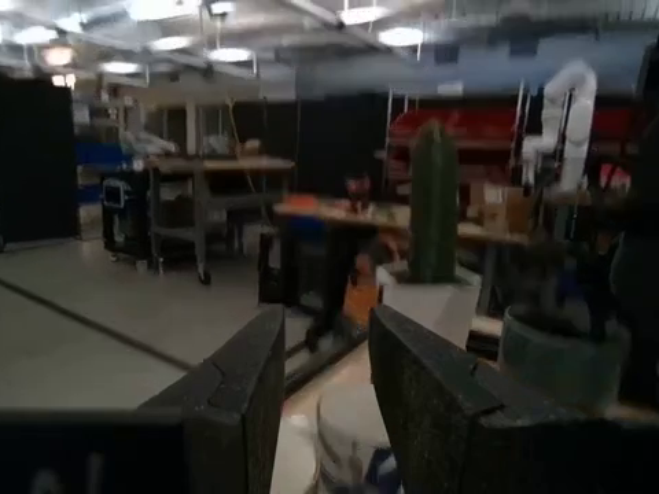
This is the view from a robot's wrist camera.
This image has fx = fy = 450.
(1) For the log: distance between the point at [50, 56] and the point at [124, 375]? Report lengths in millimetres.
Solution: about 4235 mm
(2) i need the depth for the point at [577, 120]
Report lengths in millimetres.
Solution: about 1887 mm
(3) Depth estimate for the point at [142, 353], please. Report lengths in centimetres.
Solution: about 248.5 cm
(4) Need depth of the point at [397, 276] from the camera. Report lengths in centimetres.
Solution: about 66.2 cm
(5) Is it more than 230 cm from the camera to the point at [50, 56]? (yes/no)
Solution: yes
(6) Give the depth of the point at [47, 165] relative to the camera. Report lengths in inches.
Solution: about 171.8 in
